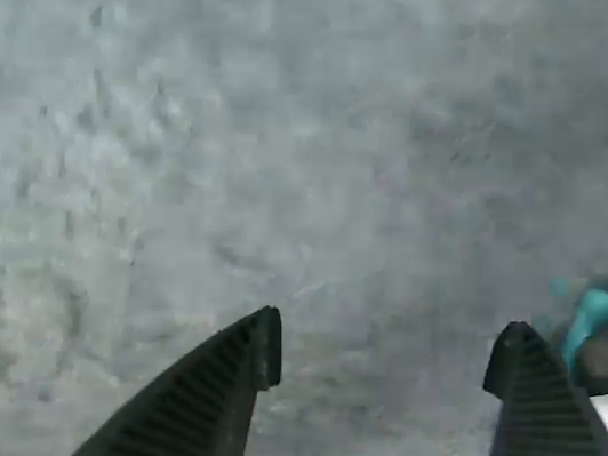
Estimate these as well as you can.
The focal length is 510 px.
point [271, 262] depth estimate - 22.5 cm.
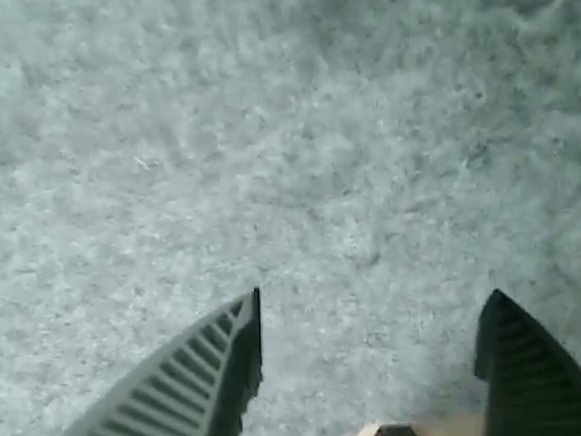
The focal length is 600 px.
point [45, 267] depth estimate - 20.0 cm.
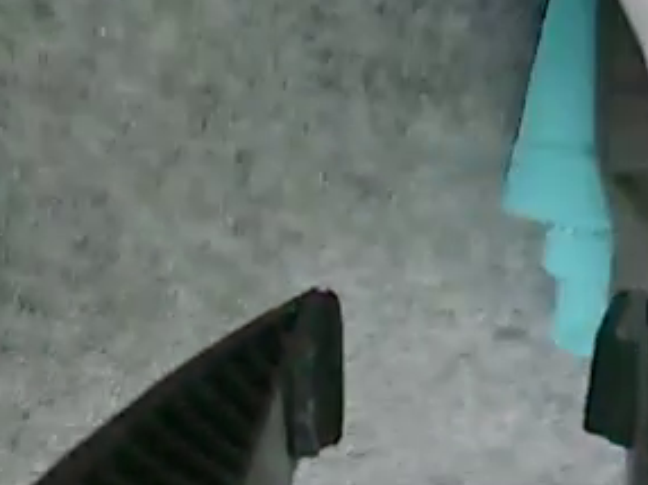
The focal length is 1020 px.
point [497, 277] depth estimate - 25.7 cm.
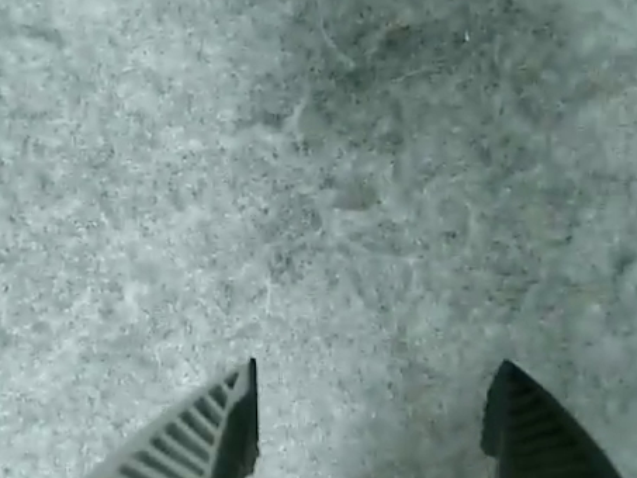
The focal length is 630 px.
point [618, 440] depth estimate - 21.0 cm.
